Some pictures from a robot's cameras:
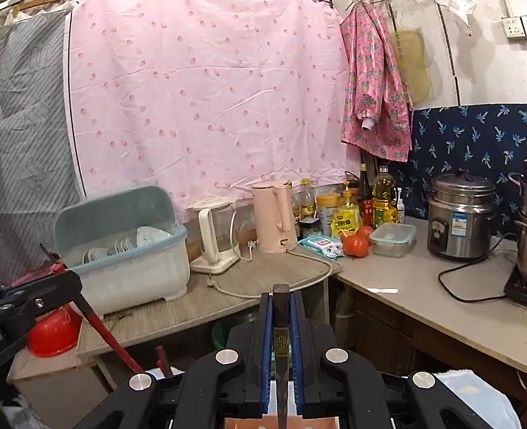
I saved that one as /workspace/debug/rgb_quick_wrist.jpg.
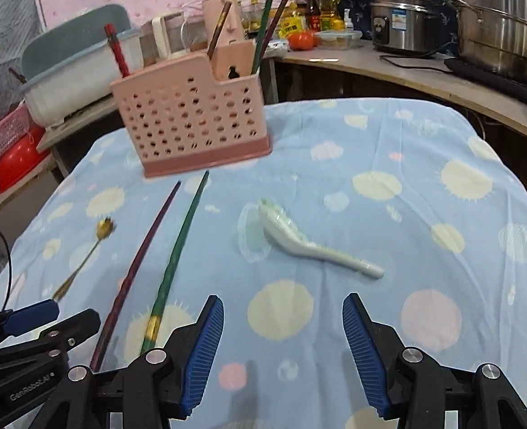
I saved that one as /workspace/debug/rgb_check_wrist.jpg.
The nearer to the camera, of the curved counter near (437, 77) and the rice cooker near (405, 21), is the curved counter.
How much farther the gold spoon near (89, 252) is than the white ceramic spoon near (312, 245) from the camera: 0.06 m.
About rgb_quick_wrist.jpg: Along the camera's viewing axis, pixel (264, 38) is 0.99 m out.
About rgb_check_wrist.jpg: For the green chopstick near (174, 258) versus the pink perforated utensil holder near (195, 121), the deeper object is the pink perforated utensil holder.
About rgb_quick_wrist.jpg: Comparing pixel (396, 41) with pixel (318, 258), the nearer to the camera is pixel (318, 258).
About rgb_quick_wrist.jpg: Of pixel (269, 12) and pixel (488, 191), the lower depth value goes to pixel (488, 191).
